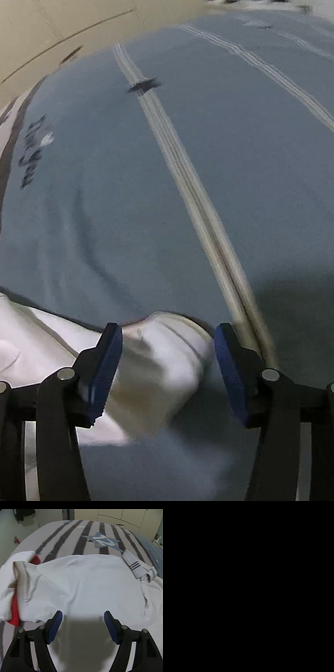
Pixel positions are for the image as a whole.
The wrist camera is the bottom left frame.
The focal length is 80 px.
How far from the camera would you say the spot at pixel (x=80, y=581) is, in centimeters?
Its depth is about 22 centimeters.
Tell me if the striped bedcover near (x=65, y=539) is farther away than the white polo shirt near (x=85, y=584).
yes
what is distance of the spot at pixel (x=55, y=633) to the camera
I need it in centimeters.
It's 8 centimeters away.
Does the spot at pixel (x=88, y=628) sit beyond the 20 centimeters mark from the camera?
no
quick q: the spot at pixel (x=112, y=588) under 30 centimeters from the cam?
yes
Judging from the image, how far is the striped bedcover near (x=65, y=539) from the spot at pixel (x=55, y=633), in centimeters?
About 44 centimeters apart.
